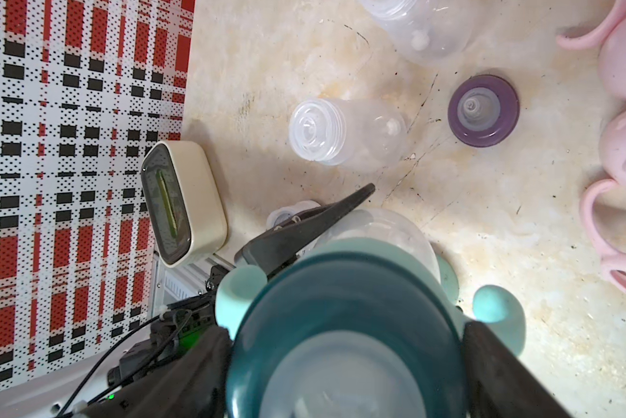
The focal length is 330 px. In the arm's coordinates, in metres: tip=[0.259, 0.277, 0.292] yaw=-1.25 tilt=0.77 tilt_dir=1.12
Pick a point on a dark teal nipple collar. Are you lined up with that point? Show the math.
Dark teal nipple collar: at (348, 309)
Spot straight below the gripper: (505, 234)
Offset right in the picture ≈ 0.010 m (measured in the arm's xy plane; from this camera angle, the point appears left of the landing spot)
Offset up in the picture ≈ 0.017 m (measured in the arm's xy plane; from this camera angle, the point appears below the landing spot)
Picture right, in the arm's axes = (cos(yaw), sin(yaw)) = (cos(-1.25), sin(-1.25)) = (0.315, -0.949)
Picture up, in the arm's axes = (-sin(yaw), cos(yaw)) = (0.949, 0.315)
Move = offset right * picture right + offset up * picture up = 0.010 * (0.315, -0.949) + 0.017 * (0.949, 0.315) = (0.019, -0.004) m
New position = tip + move = (0.259, 0.277) + (0.019, -0.004) = (0.278, 0.273) m
Length of the move = sqrt(0.019^2 + (-0.004)^2) = 0.019 m
Lined up (within 0.02 m)? 0.019 < 0.02, so yes
